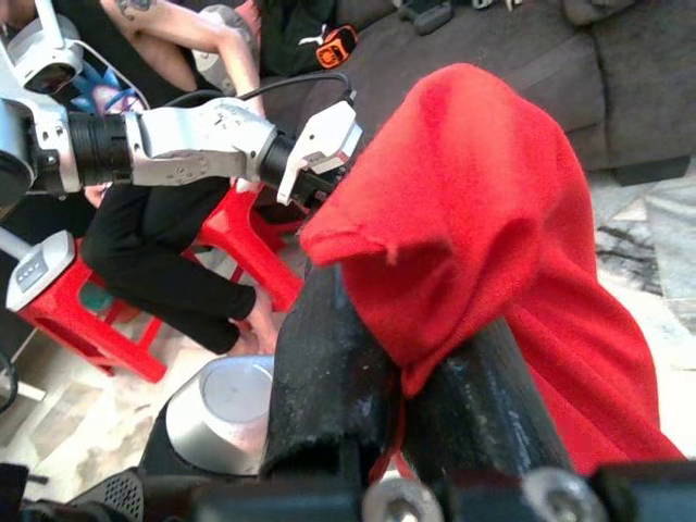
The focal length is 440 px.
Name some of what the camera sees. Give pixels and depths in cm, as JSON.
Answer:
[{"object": "person", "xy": [164, 251], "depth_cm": 107.8}]

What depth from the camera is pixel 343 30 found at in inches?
50.05

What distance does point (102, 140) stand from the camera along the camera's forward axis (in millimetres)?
341

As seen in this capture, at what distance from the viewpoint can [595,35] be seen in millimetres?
784

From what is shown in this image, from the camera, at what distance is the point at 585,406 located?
109mm

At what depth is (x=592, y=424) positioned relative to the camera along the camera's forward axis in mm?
108

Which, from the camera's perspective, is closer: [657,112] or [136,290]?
[657,112]

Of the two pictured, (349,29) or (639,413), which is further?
(349,29)

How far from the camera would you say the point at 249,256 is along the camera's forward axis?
1.16 metres

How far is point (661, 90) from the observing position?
81.7 centimetres

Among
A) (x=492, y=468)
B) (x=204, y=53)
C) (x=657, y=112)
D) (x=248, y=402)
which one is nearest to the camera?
(x=492, y=468)

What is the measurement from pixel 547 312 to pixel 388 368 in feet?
0.23

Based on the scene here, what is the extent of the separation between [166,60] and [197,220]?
1.192 feet

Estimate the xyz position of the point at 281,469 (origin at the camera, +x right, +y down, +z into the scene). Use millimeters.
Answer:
(-10, 34, 70)

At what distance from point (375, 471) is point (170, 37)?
1083mm

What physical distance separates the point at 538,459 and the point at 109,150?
0.36m

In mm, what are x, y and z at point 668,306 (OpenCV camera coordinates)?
(609, 97, 828)

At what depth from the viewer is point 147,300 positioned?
1.12 metres
